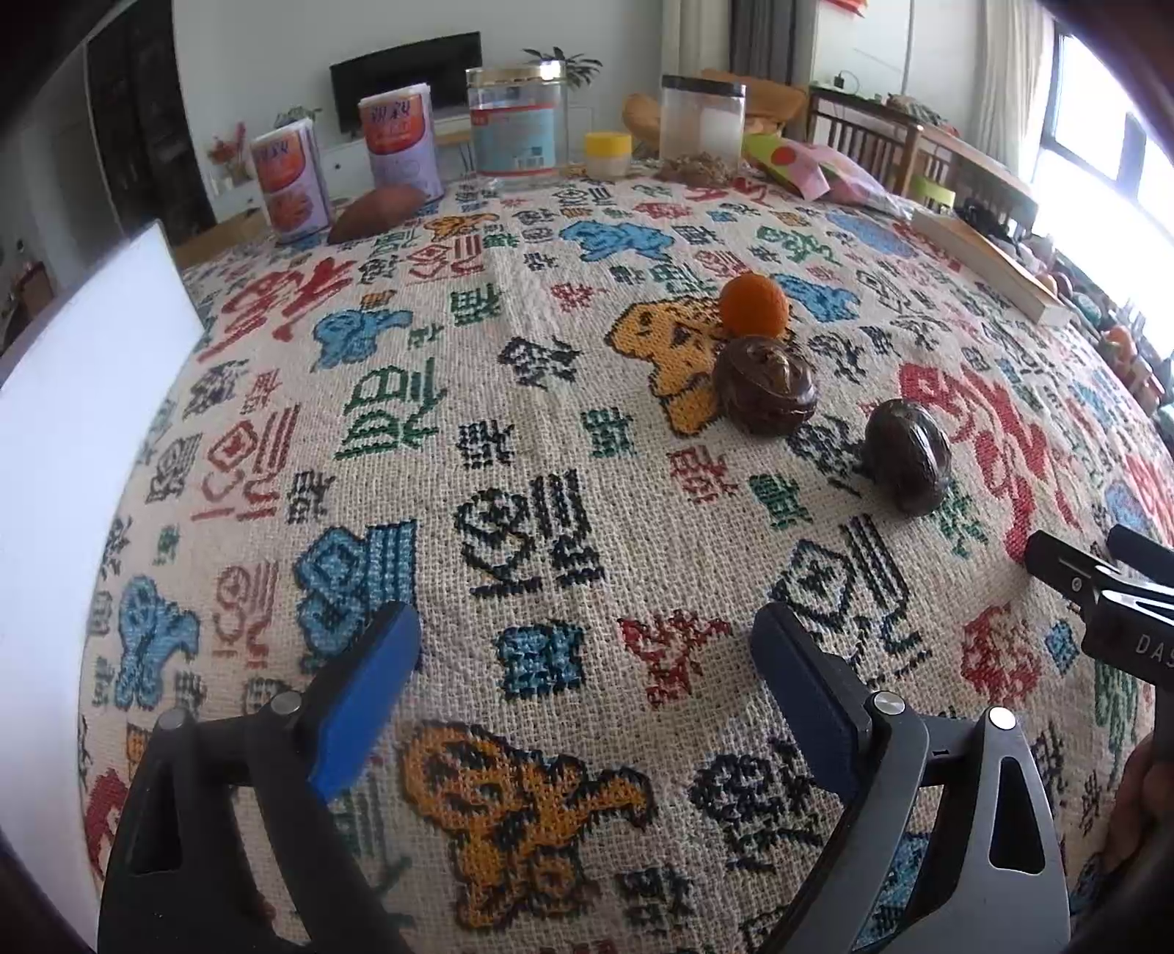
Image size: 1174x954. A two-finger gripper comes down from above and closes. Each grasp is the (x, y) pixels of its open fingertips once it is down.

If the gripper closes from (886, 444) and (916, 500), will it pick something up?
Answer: No

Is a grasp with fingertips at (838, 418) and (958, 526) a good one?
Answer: Yes

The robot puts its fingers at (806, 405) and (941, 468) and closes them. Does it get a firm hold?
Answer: No

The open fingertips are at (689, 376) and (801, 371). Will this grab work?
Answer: Yes

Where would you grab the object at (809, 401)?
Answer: [[685, 366], [837, 425]]

